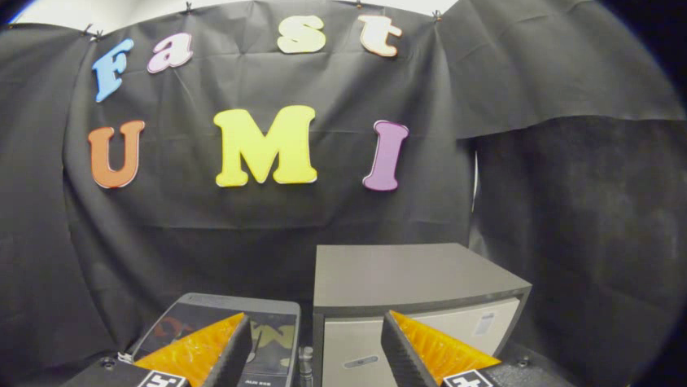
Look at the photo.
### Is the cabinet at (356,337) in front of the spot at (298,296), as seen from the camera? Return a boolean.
true

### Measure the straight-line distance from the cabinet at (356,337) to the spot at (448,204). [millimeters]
694mm

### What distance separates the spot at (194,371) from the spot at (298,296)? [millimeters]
863mm

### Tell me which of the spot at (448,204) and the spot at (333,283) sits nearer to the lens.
the spot at (333,283)

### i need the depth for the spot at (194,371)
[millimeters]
66mm

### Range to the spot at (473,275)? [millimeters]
403mm

